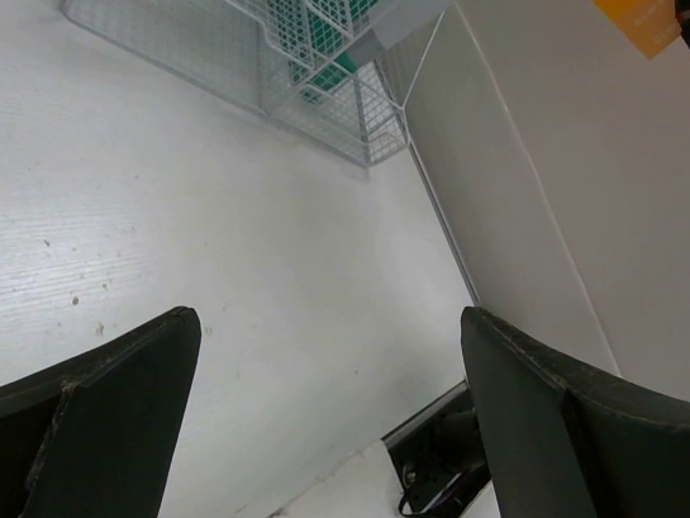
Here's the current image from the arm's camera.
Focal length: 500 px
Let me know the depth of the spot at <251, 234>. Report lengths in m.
Looks like 0.503 m.
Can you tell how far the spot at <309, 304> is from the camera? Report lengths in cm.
52.5 cm or so.
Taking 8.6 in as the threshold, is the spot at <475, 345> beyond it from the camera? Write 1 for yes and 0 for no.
0
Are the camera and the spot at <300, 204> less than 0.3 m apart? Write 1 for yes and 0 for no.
0
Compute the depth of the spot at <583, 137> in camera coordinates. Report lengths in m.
The depth is 0.730 m.
